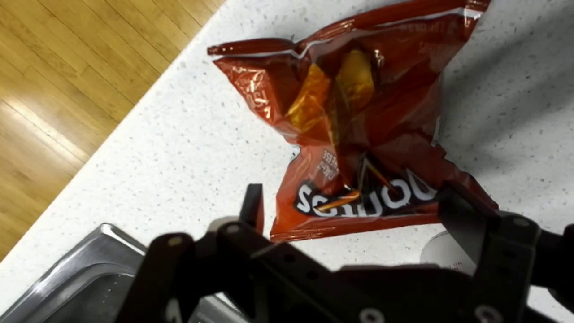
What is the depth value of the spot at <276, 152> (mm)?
around 224mm

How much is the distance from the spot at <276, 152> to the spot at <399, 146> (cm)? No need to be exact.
around 9cm

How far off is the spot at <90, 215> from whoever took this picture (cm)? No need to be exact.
around 28cm

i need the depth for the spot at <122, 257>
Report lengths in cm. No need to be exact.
around 30cm

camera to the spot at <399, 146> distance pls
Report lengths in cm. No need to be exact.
around 17cm

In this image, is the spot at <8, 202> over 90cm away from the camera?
yep

